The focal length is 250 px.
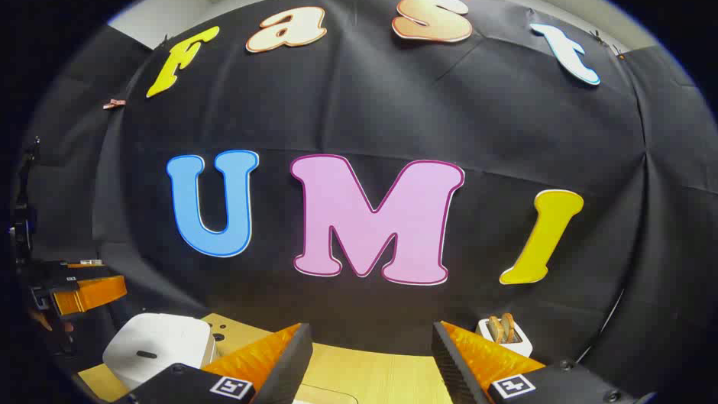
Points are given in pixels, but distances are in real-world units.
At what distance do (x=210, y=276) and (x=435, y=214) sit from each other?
0.67m

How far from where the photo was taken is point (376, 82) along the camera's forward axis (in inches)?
18.96

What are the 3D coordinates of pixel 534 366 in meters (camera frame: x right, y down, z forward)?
(0.078, 0.080, 0.062)

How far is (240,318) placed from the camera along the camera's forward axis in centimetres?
67.4

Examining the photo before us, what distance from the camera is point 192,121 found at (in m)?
0.52

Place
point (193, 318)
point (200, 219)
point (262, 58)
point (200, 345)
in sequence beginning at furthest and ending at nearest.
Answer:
point (200, 219) > point (262, 58) > point (193, 318) > point (200, 345)

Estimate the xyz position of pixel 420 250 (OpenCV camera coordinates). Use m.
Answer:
(0.135, 0.120, 0.513)

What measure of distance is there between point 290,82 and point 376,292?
61.1 centimetres

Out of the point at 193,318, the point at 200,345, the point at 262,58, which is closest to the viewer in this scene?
the point at 200,345

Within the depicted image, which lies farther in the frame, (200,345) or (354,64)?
(354,64)

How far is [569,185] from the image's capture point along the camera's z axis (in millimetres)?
446

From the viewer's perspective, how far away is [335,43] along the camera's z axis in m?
0.48

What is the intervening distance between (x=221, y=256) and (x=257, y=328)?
357mm

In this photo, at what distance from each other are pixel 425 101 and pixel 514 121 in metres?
0.21

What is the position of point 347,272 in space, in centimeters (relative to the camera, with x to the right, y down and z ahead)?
(-2.8, 18.6, 55.3)

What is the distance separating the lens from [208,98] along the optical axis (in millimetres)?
510

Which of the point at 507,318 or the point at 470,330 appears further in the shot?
the point at 470,330

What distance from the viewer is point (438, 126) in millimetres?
480

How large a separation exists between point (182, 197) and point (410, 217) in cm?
60.1

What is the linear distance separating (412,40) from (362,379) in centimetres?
99.8

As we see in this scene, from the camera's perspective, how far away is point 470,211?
1.620 feet

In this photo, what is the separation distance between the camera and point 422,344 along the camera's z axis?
1.940 ft
